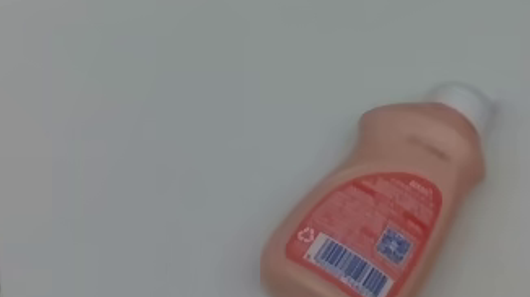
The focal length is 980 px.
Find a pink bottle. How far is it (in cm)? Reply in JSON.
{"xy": [348, 262], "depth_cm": 35.3}
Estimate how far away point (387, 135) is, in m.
0.39
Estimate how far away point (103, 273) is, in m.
0.38
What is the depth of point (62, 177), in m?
0.40
